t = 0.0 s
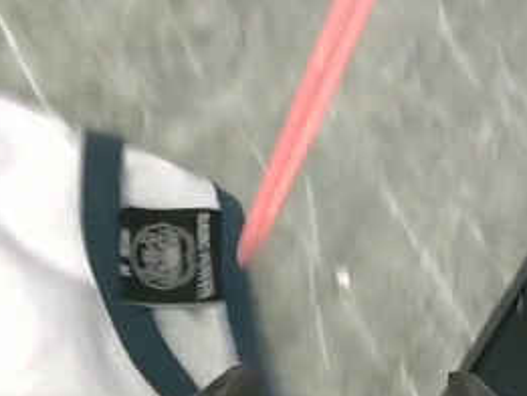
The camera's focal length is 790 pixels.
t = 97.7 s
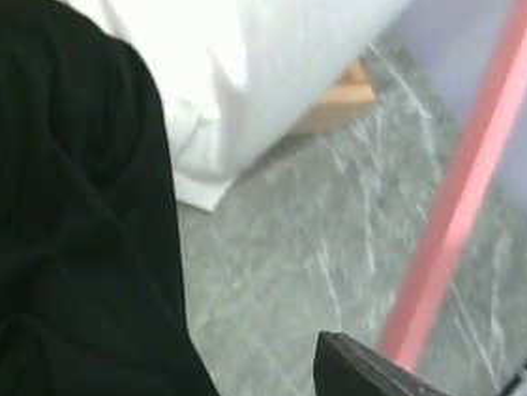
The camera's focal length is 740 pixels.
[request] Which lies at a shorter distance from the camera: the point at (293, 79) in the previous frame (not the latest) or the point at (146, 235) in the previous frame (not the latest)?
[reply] point at (146, 235) in the previous frame (not the latest)
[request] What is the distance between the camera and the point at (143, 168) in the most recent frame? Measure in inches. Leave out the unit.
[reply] 16.7
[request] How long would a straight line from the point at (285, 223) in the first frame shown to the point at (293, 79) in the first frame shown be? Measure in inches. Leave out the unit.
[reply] 3.1
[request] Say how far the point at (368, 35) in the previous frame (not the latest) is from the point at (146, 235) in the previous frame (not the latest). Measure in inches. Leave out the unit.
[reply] 7.3
